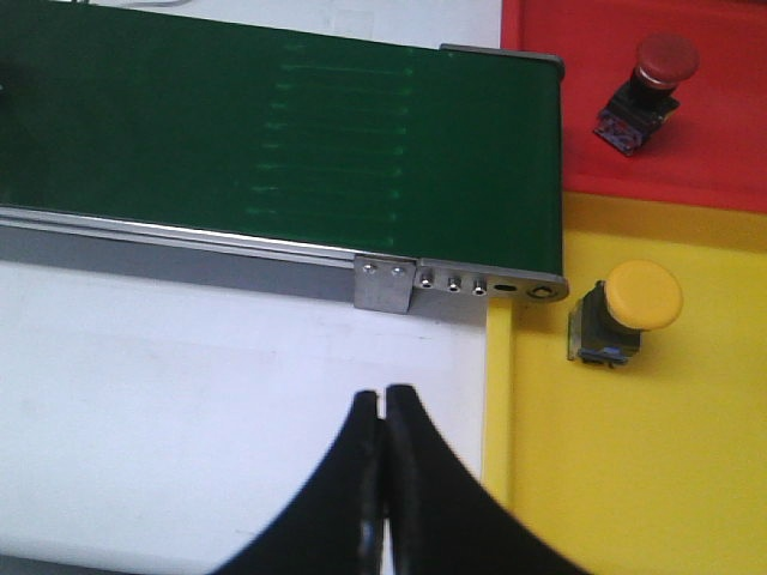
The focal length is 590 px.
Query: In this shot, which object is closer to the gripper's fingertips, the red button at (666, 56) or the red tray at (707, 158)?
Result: the red button
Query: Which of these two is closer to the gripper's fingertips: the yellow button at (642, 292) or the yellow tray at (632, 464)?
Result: the yellow button
